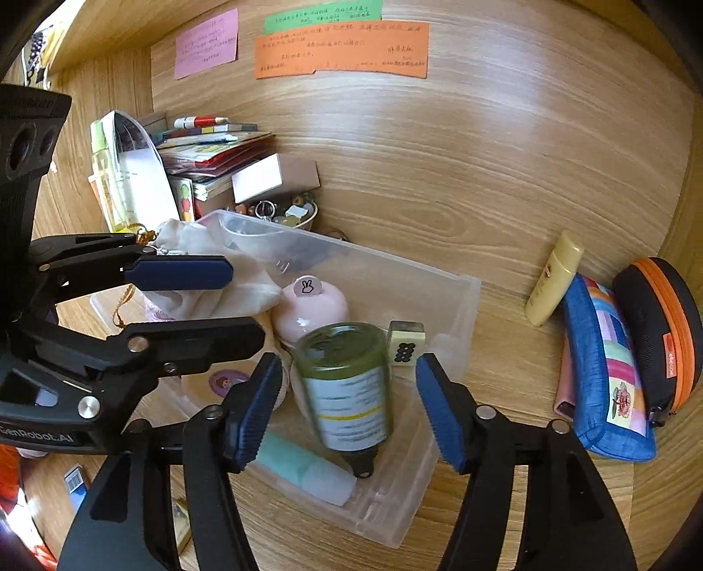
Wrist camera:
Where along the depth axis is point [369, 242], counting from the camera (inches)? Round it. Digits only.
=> 13
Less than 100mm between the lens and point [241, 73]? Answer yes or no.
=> No
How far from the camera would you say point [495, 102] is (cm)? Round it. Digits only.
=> 18
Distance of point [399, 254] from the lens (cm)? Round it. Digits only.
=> 32
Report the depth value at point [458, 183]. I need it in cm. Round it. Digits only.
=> 24
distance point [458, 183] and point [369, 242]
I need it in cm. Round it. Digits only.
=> 13
